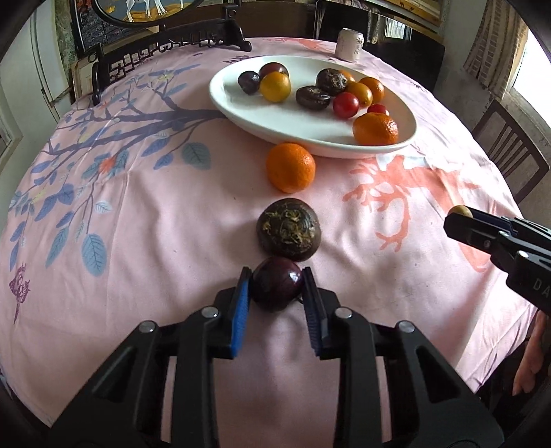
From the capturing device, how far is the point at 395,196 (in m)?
0.172

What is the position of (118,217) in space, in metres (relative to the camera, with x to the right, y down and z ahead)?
(-0.131, -0.001, 0.141)

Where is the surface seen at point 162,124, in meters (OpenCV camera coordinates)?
(-0.135, -0.112, 0.209)

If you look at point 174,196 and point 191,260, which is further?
point 174,196

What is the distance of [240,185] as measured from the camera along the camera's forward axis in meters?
0.166

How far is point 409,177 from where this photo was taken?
7.40 inches

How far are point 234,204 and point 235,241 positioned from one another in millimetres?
31

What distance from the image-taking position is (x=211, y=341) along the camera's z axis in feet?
0.217

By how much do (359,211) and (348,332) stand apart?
0.112 metres

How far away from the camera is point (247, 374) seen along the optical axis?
9.5cm

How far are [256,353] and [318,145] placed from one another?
0.145 m

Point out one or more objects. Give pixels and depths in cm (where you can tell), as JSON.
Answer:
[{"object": "wrinkled passion fruit", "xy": [288, 234], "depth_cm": 12.3}, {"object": "orange tangerine", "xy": [290, 167], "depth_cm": 14.4}, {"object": "white oval plate", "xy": [309, 133]}, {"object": "dark purple plum", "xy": [277, 287], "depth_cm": 10.7}, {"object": "wooden chair", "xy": [510, 152]}]

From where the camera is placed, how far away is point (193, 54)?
1.241 ft

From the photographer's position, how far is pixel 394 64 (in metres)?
1.300

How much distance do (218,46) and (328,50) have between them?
0.987 ft

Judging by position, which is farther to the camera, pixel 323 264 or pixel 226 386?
pixel 323 264

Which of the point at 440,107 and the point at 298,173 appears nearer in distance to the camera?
the point at 298,173

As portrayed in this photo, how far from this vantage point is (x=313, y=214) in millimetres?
132
